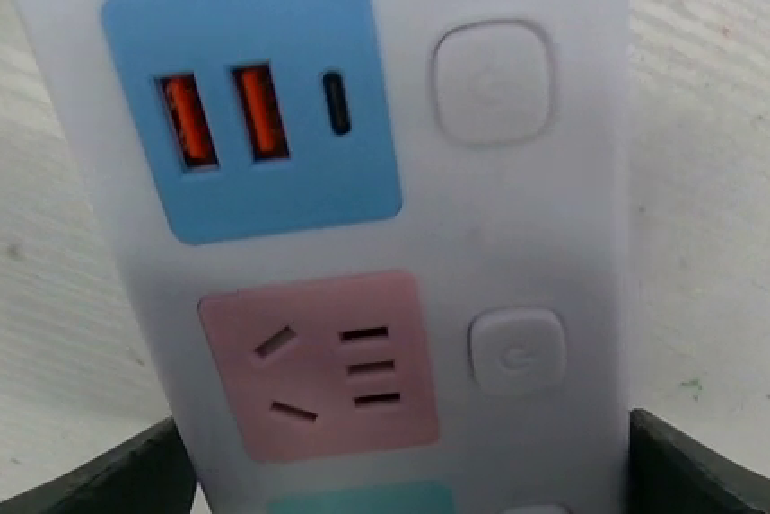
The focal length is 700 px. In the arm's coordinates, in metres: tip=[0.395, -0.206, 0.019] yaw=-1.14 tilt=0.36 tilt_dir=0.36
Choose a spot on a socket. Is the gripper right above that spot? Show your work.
Socket: pixel (402, 141)
Where the gripper would land: (411, 423)
Offset right in the picture: about 0.000 m
Offset up in the picture: about 0.067 m
Picture right, in the arm's axes = (cos(yaw), sin(yaw)) = (cos(-1.14), sin(-1.14)) = (0.418, -0.909)
Picture up, in the arm's axes = (-sin(yaw), cos(yaw)) = (0.909, 0.418)
Move = offset right * picture right + offset up * picture up = 0.000 * (0.418, -0.909) + 0.067 * (0.909, 0.418) = (0.061, 0.028) m
New position = tip + move = (0.395, -0.206) + (0.061, 0.028) = (0.456, -0.178) m
Length of the move = sqrt(0.061^2 + 0.028^2) = 0.067 m
Lined up (within 0.02 m)? 0.067 >= 0.02, so no
